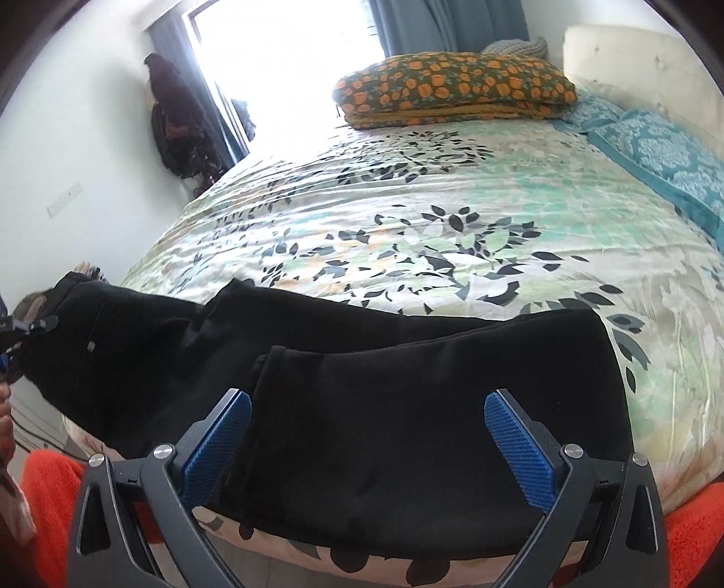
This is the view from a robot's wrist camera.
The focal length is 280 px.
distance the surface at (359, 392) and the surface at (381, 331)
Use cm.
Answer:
About 5.6 cm.
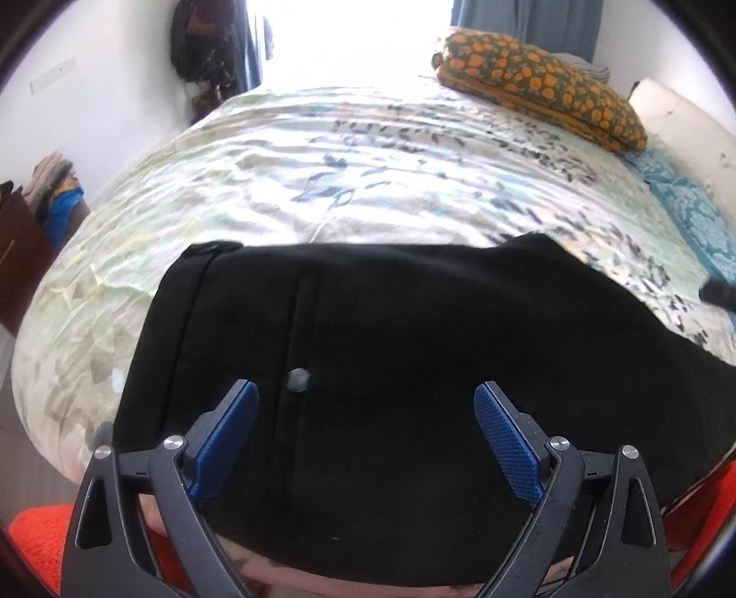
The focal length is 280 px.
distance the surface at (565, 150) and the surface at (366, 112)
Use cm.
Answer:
About 57.7 cm.
